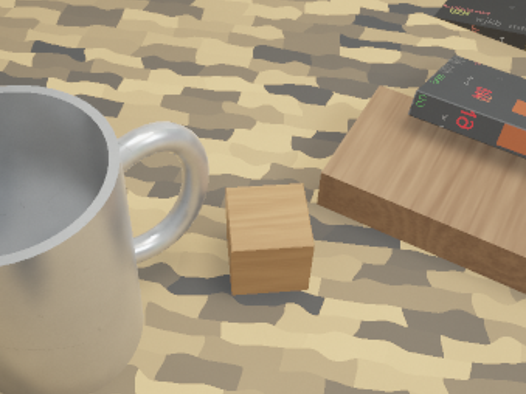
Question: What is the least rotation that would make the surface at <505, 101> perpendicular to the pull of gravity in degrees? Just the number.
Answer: 23

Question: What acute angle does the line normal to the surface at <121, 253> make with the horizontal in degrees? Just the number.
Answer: 2

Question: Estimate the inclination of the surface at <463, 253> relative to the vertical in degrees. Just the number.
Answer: 0

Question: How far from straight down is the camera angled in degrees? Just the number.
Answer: 40

